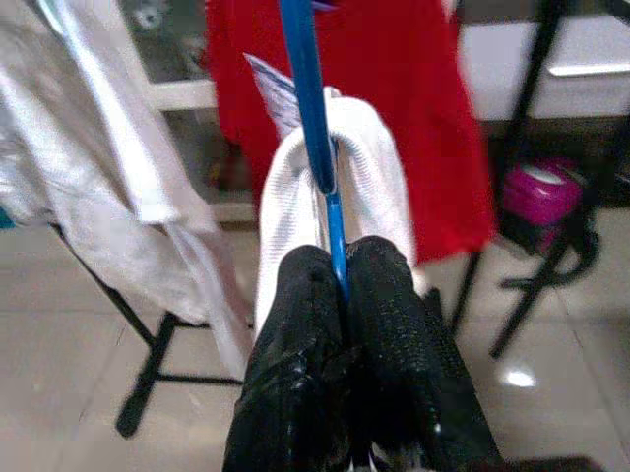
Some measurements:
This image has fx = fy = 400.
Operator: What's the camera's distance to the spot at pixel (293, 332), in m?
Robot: 0.063m
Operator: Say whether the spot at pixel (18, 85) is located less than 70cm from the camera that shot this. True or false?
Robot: true
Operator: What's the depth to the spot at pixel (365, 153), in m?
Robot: 0.119m
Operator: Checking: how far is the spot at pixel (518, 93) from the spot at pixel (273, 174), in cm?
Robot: 41.7cm
